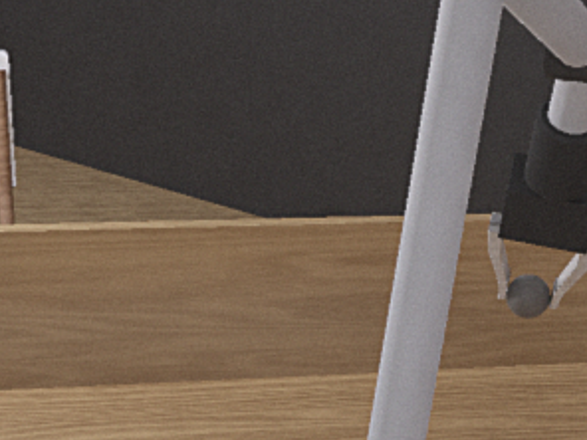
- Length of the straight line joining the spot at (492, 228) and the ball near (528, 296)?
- Around 90 mm, point to point.
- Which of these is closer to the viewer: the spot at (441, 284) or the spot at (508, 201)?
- The spot at (441, 284) is in front.
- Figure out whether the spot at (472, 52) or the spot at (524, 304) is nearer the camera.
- The spot at (472, 52) is the nearer one.
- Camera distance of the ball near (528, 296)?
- It's about 1183 mm away.
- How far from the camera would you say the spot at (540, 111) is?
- 1032 mm or so.
